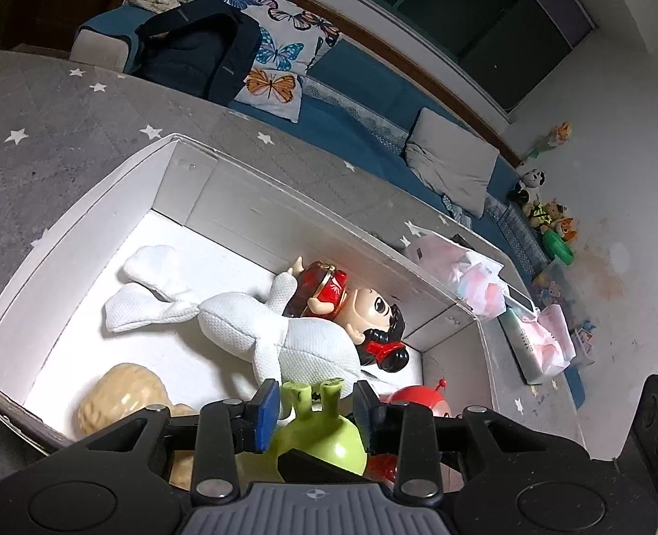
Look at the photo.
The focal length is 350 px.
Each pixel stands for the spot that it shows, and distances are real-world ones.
### How far would I have to move to get from the spot at (139, 312) to the spot at (409, 389) in a straight line? Roughly is fine. Reply in plain English.
They're about 17 cm apart.

### From where this photo was taken, how far away is the spot at (474, 441)? Roughly is fine. Reply in plain English.
The depth is 7 cm.

### distance the spot at (453, 235) and the spot at (168, 299)
Roughly is fine. Reply in plain English.
That's roughly 50 cm.

### distance from camera to the spot at (168, 299)? Roughly is fine. Reply in plain English.
19 cm from the camera.

### Report the depth value at the spot at (296, 40). Roughly is fine. Reply in plain English.
122 cm from the camera.

### how far away is the spot at (453, 235) from the camera in this shot
Roughly is fine. Reply in plain English.
About 58 cm from the camera.

